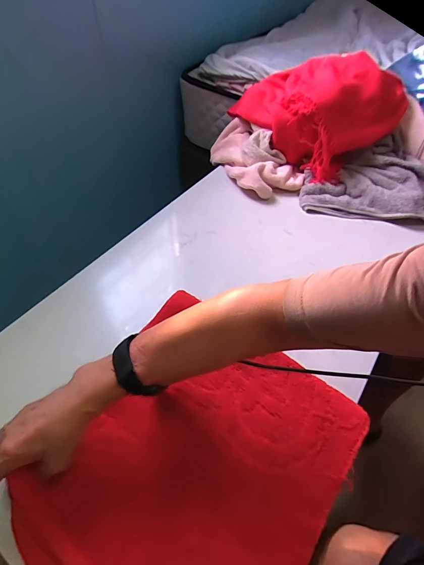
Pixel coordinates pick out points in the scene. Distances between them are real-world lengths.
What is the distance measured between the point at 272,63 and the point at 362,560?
3.825 ft

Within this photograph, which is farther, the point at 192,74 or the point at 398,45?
the point at 398,45

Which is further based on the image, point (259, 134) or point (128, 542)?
point (259, 134)

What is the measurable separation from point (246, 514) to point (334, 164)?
67.6cm

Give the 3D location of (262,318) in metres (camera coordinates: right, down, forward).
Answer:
(0.047, 0.033, 0.298)

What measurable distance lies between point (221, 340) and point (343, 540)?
9.78 inches

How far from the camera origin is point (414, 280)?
233 millimetres

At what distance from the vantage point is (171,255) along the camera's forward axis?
1675mm

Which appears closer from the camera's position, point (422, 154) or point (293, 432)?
point (293, 432)

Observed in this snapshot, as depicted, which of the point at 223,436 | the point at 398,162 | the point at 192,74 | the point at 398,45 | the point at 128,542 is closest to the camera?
the point at 128,542

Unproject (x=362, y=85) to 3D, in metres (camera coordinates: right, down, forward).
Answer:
(0.305, -0.399, 0.645)

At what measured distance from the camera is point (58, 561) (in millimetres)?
324

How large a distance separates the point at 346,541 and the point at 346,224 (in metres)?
0.544

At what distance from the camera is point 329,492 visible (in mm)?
363

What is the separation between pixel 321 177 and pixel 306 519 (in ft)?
1.992

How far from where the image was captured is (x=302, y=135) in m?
0.680

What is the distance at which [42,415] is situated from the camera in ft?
1.088

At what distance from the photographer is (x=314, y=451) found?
15.26 inches

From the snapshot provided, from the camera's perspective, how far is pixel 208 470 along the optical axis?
371 millimetres

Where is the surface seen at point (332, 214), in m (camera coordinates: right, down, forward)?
(0.255, -0.143, 0.675)

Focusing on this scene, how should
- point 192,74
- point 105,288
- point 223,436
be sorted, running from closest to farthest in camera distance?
point 223,436 < point 192,74 < point 105,288

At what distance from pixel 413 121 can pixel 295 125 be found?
30.1cm

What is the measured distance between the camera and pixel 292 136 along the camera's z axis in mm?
680
